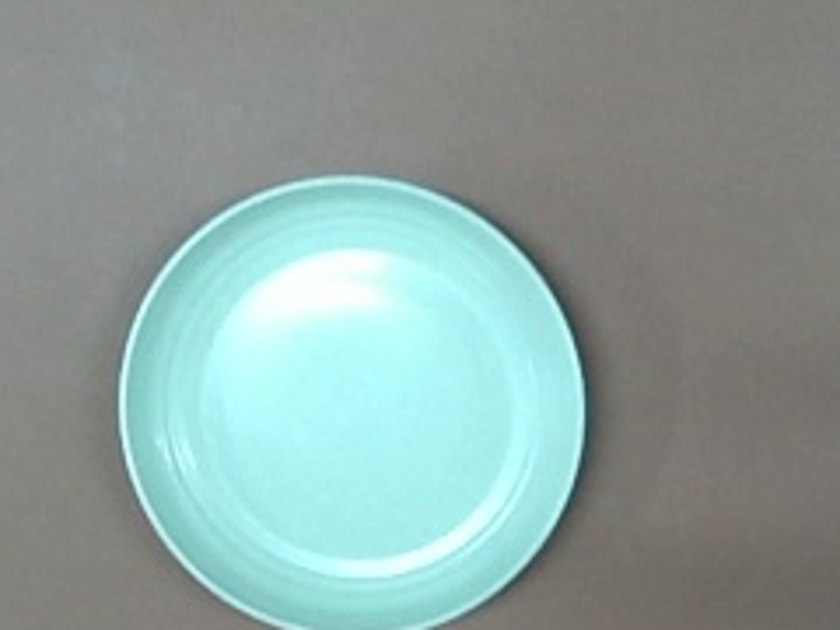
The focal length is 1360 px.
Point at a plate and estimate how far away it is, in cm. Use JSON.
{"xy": [348, 372], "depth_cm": 59.9}
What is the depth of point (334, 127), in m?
0.588
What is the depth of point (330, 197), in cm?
57.5
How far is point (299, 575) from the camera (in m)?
0.609
